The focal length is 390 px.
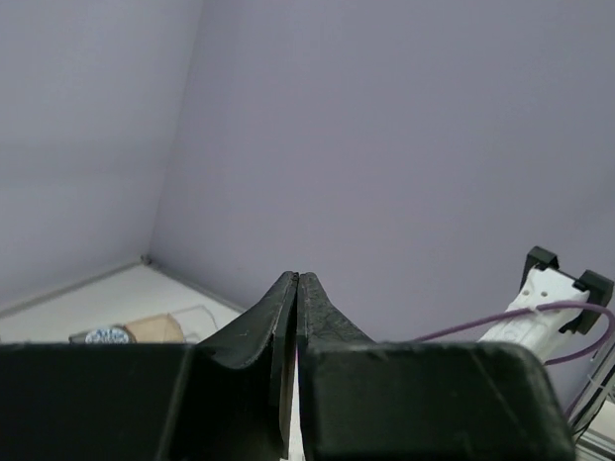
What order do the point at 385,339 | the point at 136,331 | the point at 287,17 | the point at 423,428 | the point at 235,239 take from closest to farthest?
the point at 423,428 → the point at 136,331 → the point at 287,17 → the point at 385,339 → the point at 235,239

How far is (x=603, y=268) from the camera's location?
690mm

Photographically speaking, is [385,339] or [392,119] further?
[385,339]

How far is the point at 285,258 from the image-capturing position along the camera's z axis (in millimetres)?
891

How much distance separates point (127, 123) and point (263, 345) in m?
0.81

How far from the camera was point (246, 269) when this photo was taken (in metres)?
0.93

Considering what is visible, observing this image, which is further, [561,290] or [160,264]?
[160,264]

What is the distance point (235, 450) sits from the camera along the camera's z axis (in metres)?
0.06

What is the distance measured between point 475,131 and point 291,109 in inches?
14.46

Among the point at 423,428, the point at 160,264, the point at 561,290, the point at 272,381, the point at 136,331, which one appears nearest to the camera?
the point at 423,428

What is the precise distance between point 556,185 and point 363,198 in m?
0.35

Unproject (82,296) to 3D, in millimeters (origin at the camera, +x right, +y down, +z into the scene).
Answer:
(-446, 131, 768)

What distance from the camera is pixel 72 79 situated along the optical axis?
0.63 m

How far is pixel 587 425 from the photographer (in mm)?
734

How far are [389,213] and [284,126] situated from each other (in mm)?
288

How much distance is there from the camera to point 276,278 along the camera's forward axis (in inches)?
35.76

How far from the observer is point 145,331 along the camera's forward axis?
0.65 meters

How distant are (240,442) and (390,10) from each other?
81.1 cm

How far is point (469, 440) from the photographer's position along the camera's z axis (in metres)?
0.03

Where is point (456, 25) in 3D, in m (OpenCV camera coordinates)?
(0.266, -0.368, 0.690)

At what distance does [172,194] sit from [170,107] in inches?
8.16

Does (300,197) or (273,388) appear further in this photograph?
(300,197)

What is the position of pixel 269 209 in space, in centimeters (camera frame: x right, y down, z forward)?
(-8.5, -4.8, 87.9)
